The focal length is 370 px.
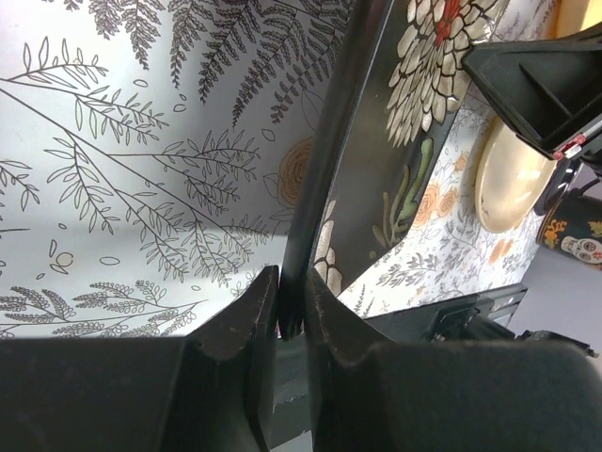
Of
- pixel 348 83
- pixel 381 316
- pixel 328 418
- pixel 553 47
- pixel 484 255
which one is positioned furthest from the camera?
pixel 484 255

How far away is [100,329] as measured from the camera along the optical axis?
161mm

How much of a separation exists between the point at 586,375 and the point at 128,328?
0.176m

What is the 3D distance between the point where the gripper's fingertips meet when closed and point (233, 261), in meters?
0.056

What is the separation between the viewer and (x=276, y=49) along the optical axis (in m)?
0.160

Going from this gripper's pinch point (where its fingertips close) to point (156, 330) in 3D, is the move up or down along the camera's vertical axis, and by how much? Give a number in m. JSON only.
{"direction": "down", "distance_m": 0.032}

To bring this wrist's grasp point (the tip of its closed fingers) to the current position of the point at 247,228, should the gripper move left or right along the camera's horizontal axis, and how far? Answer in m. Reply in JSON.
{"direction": "left", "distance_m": 0.022}

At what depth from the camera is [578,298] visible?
663mm

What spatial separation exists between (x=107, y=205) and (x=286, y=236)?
100mm

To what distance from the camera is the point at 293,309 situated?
13.0 cm

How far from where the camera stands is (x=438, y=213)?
0.332m

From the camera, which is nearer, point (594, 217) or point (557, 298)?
point (594, 217)

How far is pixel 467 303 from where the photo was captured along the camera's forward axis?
1.642ft

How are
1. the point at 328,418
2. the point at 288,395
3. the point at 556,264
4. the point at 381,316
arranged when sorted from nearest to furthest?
the point at 328,418
the point at 288,395
the point at 381,316
the point at 556,264

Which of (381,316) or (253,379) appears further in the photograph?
(381,316)

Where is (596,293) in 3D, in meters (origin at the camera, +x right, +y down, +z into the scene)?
(0.535, 0.113, 0.643)

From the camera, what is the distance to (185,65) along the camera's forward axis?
5.44 inches

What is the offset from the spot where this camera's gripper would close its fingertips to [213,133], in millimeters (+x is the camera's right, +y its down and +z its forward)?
(-33, -59, 8)

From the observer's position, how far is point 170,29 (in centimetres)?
13.0

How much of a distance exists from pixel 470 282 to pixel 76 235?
472mm

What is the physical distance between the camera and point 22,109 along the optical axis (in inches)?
4.42

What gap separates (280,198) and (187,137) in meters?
0.064

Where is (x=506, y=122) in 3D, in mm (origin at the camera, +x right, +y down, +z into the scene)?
(158, -79, 271)

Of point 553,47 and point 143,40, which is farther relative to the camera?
point 553,47

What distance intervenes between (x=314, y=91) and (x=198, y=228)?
8.8 centimetres

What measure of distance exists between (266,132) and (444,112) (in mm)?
139

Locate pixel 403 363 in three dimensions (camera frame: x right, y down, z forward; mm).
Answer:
(10, 12, 32)
